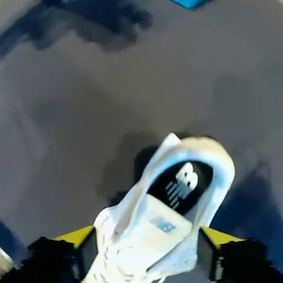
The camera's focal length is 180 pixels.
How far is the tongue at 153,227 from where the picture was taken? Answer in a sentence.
I'd say 16.2 centimeters.
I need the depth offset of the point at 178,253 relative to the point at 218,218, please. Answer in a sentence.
That's about -9.7 centimeters.
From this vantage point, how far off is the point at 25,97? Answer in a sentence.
That's 27.5 centimeters.
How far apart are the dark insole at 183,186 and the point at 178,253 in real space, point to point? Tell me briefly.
About 8.6 centimeters.
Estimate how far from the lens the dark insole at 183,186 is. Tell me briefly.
21.6 centimeters from the camera.
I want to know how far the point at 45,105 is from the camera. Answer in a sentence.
That's 27.2 centimeters.
